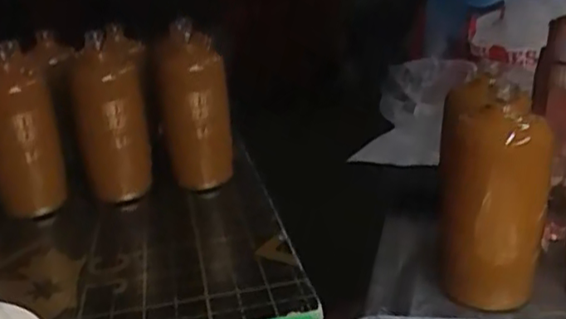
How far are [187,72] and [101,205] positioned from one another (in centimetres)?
19.7

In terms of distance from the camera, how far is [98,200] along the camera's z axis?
2.554 ft

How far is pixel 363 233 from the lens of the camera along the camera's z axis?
94.9 cm

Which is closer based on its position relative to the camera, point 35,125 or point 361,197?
point 35,125

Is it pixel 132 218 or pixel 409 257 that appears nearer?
pixel 132 218

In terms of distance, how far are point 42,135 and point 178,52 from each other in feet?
0.636

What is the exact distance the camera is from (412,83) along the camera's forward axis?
33.33 inches

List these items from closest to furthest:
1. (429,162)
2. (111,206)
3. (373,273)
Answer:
(111,206) < (429,162) < (373,273)

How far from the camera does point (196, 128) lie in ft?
2.571

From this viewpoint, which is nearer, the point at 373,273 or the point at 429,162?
the point at 429,162

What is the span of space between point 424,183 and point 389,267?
0.207 m

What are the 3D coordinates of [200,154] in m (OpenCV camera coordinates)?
(-0.105, -0.007, 0.795)

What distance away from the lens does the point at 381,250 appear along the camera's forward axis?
936 millimetres

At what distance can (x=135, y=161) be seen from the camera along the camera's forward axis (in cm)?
77.4

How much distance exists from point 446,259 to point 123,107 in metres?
0.456

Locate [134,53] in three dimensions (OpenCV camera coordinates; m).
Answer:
(-0.226, -0.162, 0.954)

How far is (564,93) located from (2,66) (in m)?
0.630

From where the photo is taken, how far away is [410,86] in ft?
2.821

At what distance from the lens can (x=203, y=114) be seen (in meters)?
0.769

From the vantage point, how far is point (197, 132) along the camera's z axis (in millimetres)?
785

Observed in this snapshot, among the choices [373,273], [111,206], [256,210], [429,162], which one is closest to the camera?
[256,210]

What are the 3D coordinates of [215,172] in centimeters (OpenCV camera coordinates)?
(-8.6, 1.6, 79.7)

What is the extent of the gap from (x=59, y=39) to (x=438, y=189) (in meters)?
0.618
